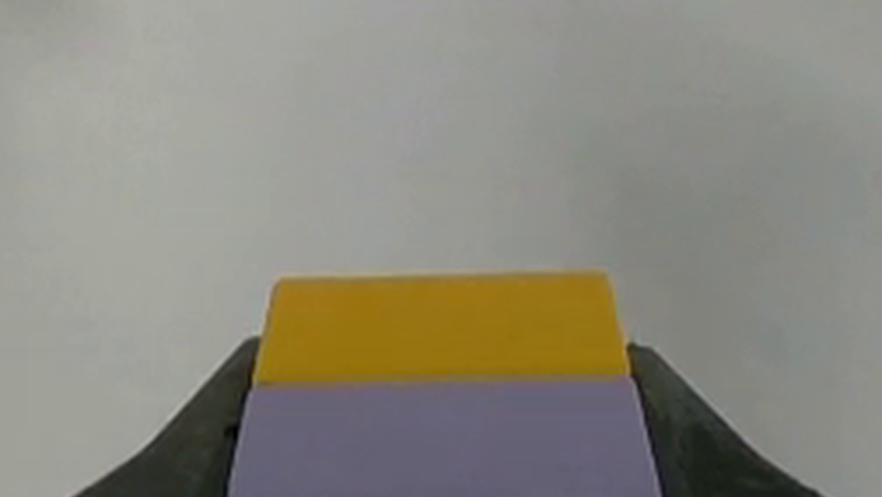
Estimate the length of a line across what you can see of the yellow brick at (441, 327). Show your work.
Real size ≈ 3.1 cm
Endpoints: (262, 333), (616, 323)
Apparent size = √((616 - 262)² + (333 - 323)²) = 354 px
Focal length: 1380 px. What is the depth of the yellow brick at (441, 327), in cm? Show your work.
Distance from the camera = focal length × real size / apparent size = 1380 × 3.1 / 354 = 12.1 cm
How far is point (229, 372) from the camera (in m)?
0.131
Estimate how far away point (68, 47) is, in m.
0.401
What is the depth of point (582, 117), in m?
0.328
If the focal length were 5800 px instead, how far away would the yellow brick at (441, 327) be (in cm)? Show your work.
Distance from the camera = focal length × real size / apparent size = 5800 × 3.1 / 354 = 50.8 cm
